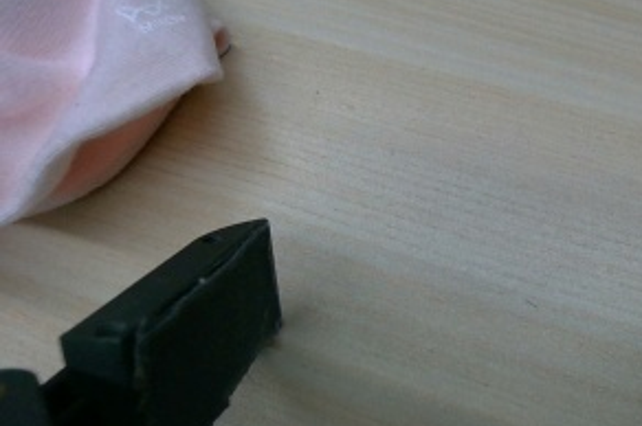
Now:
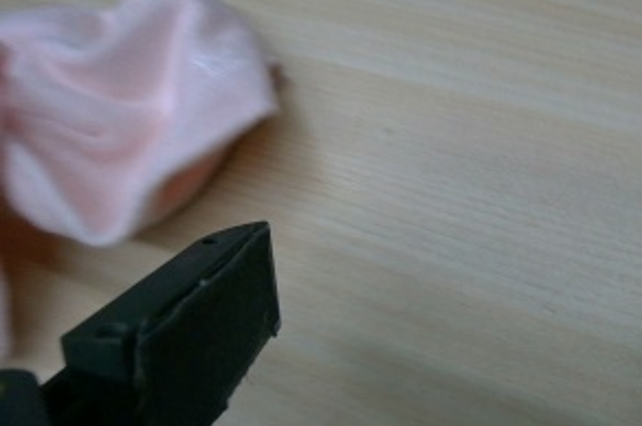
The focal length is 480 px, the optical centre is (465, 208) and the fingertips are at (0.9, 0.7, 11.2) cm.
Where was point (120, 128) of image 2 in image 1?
[21, 89]
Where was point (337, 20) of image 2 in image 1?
out of view
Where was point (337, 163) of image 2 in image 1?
[290, 141]
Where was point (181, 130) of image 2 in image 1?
[99, 91]
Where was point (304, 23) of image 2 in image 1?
out of view
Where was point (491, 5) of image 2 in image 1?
out of view
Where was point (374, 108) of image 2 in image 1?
[334, 82]
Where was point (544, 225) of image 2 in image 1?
[524, 211]
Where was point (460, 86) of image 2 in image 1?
[430, 62]
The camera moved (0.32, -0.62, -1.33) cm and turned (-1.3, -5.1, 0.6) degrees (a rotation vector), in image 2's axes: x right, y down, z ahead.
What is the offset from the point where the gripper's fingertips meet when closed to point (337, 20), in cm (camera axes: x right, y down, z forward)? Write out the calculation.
Match in image 1: out of view, so can't triangulate
Depth by eye ~ 15.4 cm
Right of the camera = (x - centre x) * depth / focal length = (337 - 465) * 15.4 / 480 = -4.1 cm
Down from the camera = (y - centre y) * depth / focal length = (20 - 208) * 15.4 / 480 = -6.0 cm
From the fingertips = (right, down, depth) - fingertips = (-4.1, -6.0, 15.4) - (0.9, 0.7, 11.2) = (-5.0, -6.7, 4.2) cm
Would closing now pinch that exact spot? no
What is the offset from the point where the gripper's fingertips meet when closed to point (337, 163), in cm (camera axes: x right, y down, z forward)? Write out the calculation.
Match in image 1: (290, 141)
Lens distortion: small
Without the rotation = (290, 141) rotated by (1.3, 5.1, -0.6) degrees = (336, 133)
Disparity in y = 133 - 163 = -30 px
Pixels from centre = 133 - 208 = -75 px
Depth = (focal length * move down - pixels from centre * move ahead) / disparity = (480 * (-0.62) - (-75) * (-1.33)) / (-30) = (-297.6 - 99.75) / (-30) = -397.35 / (-30) = 13.2 cm
Right of the camera = (x - centre x) * depth / focal length = (337 - 465) * 13.2 / 480 = -3.5 cm
Down from the camera = (y - centre y) * depth / focal length = (163 - 208) * 13.2 / 480 = -1.2 cm
From the fingertips = (right, down, depth) - fingertips = (-3.5, -1.2, 13.2) - (0.9, 0.7, 11.2) = (-4.4, -1.9, 2.0) cm
Would closing now pinch that exact spot? no
